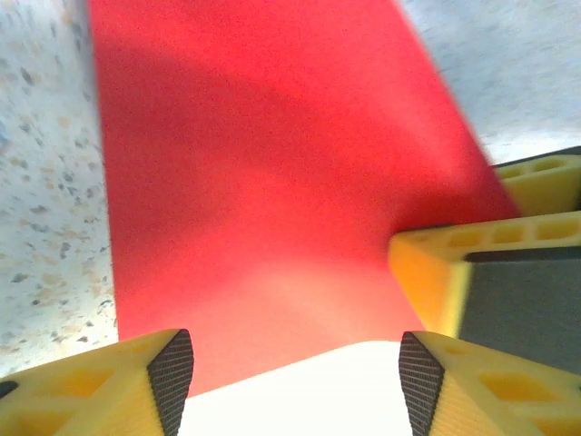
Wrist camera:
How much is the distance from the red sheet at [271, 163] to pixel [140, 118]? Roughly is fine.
47 millimetres or so.
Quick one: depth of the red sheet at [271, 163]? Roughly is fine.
133 millimetres.
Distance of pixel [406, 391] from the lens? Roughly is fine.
The camera is 89 millimetres from pixel [406, 391].
